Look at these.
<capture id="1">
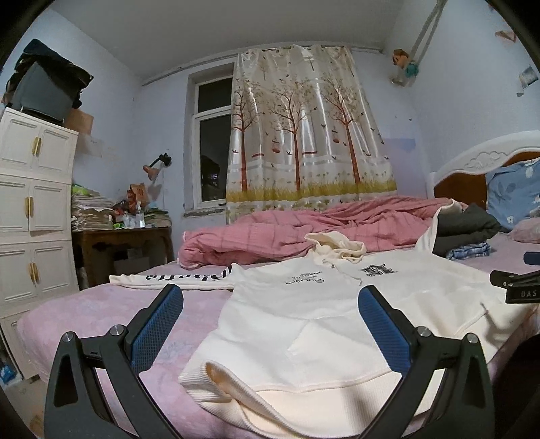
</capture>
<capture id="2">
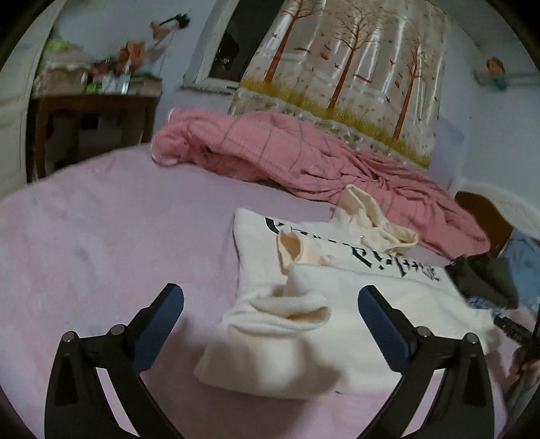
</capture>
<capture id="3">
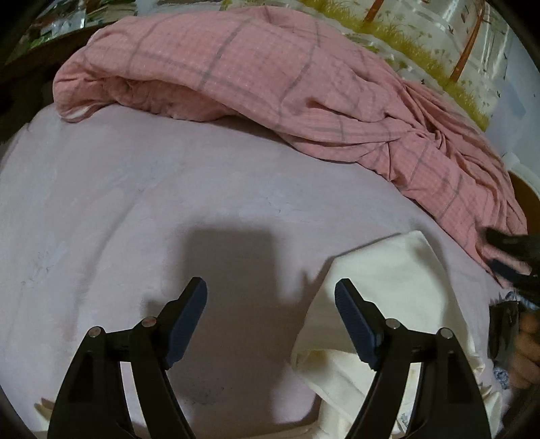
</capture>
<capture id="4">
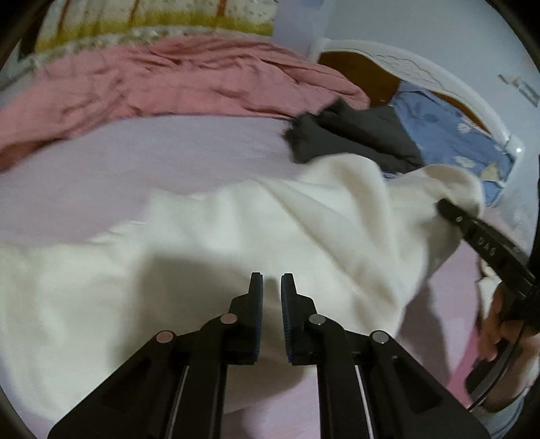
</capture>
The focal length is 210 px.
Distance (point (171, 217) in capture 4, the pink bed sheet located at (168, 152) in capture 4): 0.9 feet
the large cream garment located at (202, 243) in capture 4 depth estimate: 0.4 feet
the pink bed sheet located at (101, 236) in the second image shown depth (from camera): 0.7 feet
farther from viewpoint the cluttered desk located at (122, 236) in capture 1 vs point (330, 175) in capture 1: Point (330, 175) in capture 1
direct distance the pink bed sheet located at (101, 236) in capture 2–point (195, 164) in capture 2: 1.5 feet
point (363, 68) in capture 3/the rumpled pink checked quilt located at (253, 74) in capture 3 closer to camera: The rumpled pink checked quilt located at (253, 74) in capture 3
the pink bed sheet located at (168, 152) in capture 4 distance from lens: 1.1 feet
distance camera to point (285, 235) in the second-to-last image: 0.7 feet
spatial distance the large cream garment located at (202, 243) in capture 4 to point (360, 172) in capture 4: 0.6 feet
